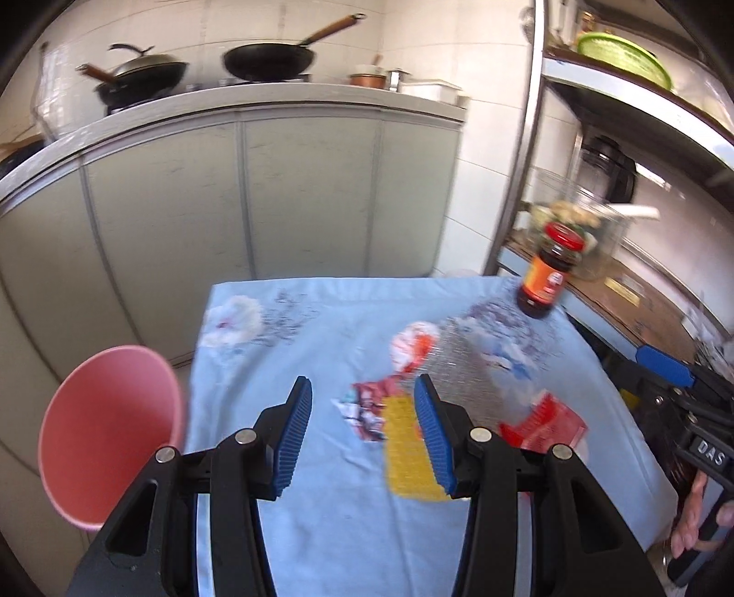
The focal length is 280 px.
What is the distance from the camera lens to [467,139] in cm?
85.7

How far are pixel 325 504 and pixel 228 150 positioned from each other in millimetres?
688

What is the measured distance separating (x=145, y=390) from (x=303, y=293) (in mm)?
256

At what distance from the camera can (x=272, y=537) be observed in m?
0.148

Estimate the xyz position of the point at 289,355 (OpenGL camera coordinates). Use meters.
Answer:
(-0.079, -0.045, -0.288)

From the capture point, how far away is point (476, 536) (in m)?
0.042

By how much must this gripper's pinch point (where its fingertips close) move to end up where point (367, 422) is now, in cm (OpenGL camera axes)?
(0.2, -5.0, -7.5)

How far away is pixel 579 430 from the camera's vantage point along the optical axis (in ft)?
0.602

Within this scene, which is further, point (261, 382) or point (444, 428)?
point (261, 382)

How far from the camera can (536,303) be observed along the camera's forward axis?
35.8 cm

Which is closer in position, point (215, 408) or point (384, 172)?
point (215, 408)

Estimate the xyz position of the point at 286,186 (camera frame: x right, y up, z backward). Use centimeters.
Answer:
(-20.4, 32.7, -66.8)

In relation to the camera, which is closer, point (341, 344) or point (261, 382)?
point (261, 382)

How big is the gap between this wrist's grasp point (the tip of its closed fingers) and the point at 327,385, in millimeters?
144

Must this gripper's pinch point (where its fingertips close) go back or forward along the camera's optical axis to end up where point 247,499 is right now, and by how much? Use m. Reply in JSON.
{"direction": "back", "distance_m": 0.078}

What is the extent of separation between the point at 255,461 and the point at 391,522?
16.0cm

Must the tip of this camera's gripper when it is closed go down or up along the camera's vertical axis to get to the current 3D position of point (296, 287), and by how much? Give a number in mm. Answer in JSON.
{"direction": "up", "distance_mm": 66}

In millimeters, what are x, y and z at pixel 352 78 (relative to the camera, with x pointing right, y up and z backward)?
(-56, 1028, -933)

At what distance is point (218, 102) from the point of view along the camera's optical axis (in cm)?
42.8

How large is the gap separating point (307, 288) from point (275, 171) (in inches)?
17.39

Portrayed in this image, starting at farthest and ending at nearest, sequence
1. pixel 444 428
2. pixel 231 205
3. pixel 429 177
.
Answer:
1. pixel 429 177
2. pixel 231 205
3. pixel 444 428

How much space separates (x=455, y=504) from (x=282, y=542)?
136mm

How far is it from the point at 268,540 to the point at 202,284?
0.695 meters

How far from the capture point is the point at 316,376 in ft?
0.890

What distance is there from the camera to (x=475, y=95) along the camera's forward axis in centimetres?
73.8

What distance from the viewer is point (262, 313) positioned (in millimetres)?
324

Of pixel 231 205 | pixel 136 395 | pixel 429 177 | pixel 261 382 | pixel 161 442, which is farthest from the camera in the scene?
pixel 429 177
